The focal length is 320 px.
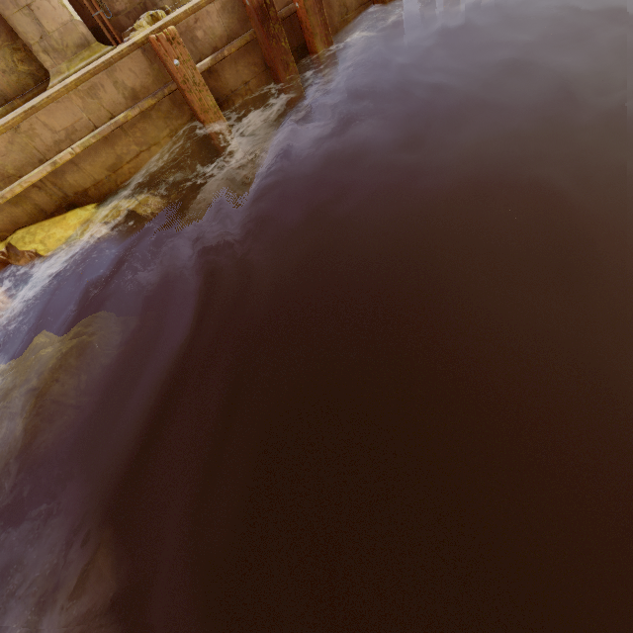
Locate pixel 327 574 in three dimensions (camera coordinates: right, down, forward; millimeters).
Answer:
(79, 1782, 2189)

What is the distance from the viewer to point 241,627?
219 centimetres

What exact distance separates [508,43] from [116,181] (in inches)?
301

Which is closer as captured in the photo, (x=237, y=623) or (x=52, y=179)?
(x=237, y=623)

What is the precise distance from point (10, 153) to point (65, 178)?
72 cm

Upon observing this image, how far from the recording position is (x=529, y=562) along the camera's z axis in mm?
1879

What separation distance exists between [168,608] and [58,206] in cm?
641

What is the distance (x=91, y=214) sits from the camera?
19.0 ft

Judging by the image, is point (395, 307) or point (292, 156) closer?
point (395, 307)

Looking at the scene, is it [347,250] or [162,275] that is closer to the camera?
[347,250]

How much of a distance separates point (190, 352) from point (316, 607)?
114 inches

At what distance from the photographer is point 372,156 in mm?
5156

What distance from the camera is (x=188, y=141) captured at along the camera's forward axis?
616 cm

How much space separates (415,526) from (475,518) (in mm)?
389

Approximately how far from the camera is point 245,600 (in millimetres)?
2270

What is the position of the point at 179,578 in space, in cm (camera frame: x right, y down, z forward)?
(-109, 208, 252)

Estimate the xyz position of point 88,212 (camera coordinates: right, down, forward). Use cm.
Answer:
(-420, -192, 582)

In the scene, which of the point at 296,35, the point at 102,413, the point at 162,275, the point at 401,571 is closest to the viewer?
the point at 401,571

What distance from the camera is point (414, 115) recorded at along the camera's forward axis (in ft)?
17.9

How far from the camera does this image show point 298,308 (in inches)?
149

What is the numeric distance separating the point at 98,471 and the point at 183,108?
237 inches

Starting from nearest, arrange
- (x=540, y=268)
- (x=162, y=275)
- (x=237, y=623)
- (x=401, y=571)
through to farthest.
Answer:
(x=401, y=571), (x=237, y=623), (x=540, y=268), (x=162, y=275)

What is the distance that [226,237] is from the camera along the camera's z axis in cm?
531
